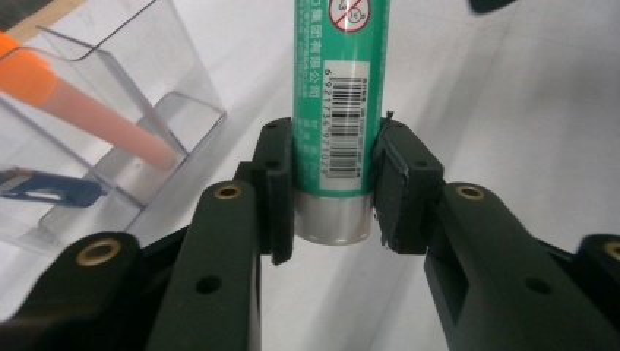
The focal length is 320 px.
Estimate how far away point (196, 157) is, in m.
0.204
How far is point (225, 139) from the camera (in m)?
0.208
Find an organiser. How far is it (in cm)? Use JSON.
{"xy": [138, 70], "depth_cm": 15.0}
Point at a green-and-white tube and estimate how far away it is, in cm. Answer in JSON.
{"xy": [341, 25], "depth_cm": 8.3}
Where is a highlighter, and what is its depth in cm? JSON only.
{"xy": [31, 84], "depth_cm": 11.6}
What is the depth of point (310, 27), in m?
0.086
